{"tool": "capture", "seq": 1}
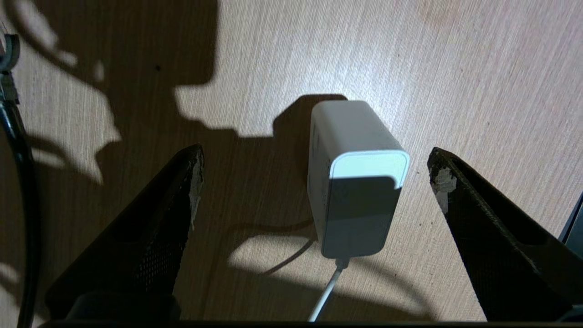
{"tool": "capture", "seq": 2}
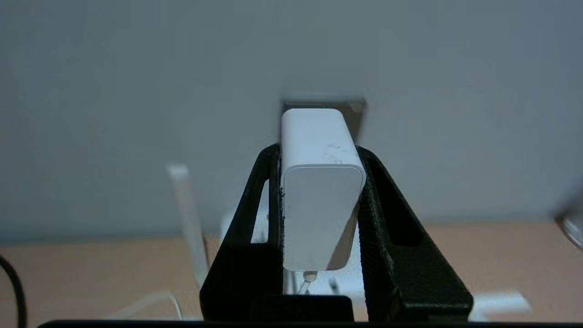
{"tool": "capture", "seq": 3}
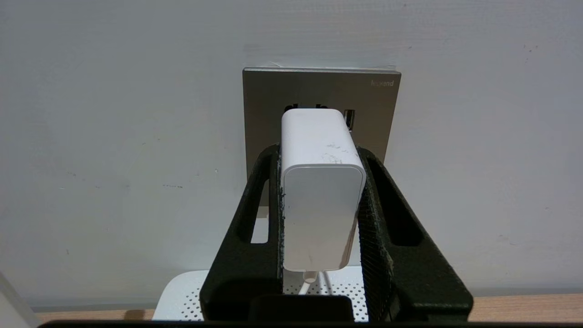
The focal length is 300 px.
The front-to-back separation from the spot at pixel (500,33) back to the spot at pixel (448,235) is 68 millimetres.
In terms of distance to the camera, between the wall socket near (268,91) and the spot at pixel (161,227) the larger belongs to the spot at pixel (161,227).
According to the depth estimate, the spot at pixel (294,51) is 165 millimetres from the camera.
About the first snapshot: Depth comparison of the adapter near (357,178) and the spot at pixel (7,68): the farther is the spot at pixel (7,68).
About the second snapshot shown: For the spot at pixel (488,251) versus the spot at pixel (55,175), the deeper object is the spot at pixel (488,251).
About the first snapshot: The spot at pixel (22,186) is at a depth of 137 millimetres.
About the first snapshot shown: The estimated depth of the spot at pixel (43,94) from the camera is 132 millimetres.
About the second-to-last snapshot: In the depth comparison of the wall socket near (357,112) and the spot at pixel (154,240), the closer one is the wall socket near (357,112).
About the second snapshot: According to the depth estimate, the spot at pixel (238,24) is 250 millimetres from the camera.
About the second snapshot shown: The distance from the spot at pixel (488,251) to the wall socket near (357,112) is 279 millimetres.
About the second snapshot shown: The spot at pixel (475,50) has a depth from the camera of 285 millimetres.
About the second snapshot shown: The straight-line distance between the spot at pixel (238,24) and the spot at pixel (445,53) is 197 millimetres.
